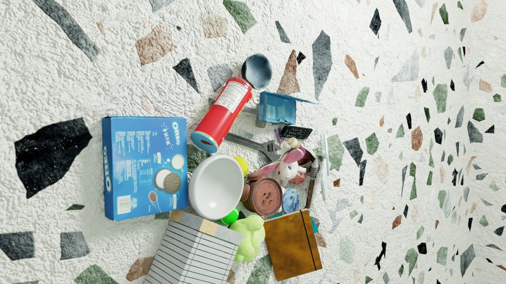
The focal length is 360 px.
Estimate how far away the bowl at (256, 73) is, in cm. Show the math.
Opposite edges: (257, 53), (257, 90)
Actual span ≈ 11.2 cm
Span in the image = 90 - 53 = 37 px
Depth = focal length · actual span / span in the image = 360 · 11.2 / 37 = 109.0 cm
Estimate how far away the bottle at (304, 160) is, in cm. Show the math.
Opposite edges: (287, 141), (311, 166)
Actual span ≈ 12.1 cm
Span in the image = √((311 - 287)² + (166 - 141)²) = 35 px
Depth = focal length · actual span / span in the image = 360 · 12.1 / 35 = 124.5 cm
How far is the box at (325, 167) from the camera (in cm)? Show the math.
Opposite edges: (324, 133), (325, 200)
Actual span ≈ 23.3 cm
Span in the image = √((325 - 324)² + (200 - 133)²) = 67 px
Depth = focal length · actual span / span in the image = 360 · 23.3 / 67 = 125.2 cm
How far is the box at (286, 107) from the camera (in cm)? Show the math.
Opposite edges: (260, 93), (317, 104)
Actual span ≈ 18.1 cm
Span in the image = √((317 - 260)² + (104 - 93)²) = 58 px
Depth = focal length · actual span / span in the image = 360 · 18.1 / 58 = 112.3 cm
